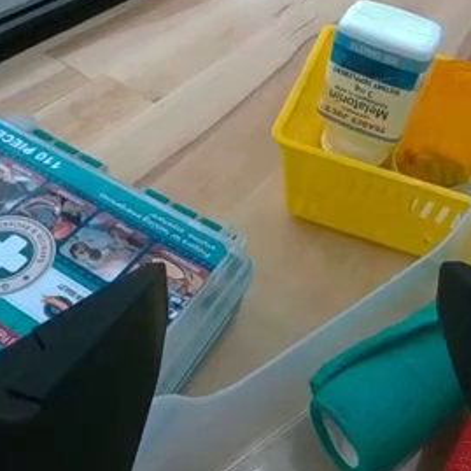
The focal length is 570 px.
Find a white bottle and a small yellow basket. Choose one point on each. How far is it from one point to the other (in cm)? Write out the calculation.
White bottle: pixel (377, 81), depth ≈ 27.3 cm
Small yellow basket: pixel (373, 203), depth ≈ 26.0 cm
Gap in the image plane ≈ 5.9 cm
Depth gap = 27.3 - 26.0 = 1.3 cm
Straight-line distance = √(gap in the image plane² + depth gap²) = √(5.9² + 1.3²) = 6.0 cm
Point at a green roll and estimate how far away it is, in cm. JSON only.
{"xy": [391, 379], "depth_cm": 20.2}
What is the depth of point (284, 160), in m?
0.258
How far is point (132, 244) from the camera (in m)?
0.207
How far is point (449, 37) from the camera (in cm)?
44.3
